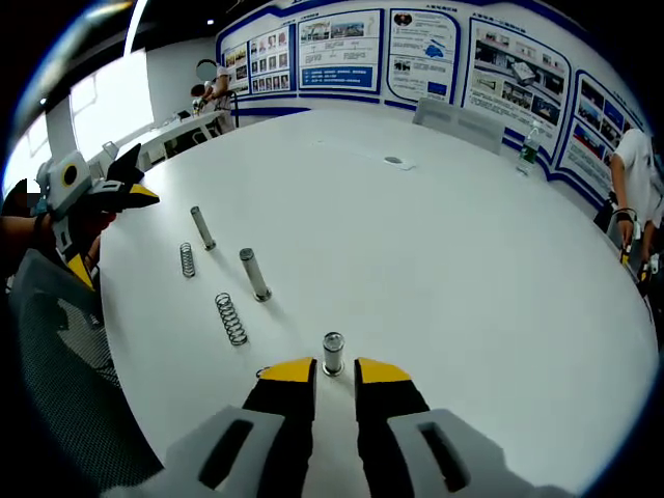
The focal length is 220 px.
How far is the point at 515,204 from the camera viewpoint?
36.2 centimetres

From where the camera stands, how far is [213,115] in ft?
5.16

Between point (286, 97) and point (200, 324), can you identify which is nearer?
point (200, 324)

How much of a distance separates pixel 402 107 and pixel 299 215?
2.15 metres

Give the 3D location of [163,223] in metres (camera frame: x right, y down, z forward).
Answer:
(-0.293, -0.056, 0.284)

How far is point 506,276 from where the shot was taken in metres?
0.22

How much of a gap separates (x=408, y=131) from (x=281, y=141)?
478mm

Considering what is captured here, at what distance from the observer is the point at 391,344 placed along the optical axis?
169 mm

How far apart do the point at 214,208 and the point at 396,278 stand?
29.2 centimetres

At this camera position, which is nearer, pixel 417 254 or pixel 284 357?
pixel 284 357

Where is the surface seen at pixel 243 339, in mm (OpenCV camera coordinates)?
(-79, 71, 165)

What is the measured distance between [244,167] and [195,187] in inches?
4.53

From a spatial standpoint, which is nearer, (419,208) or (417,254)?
(417,254)

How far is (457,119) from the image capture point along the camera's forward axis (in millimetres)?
719

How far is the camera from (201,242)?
0.827 ft

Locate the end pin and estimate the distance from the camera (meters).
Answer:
[332,352], 0.112 meters

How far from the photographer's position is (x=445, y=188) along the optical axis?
1.218 feet

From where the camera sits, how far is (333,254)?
240 mm
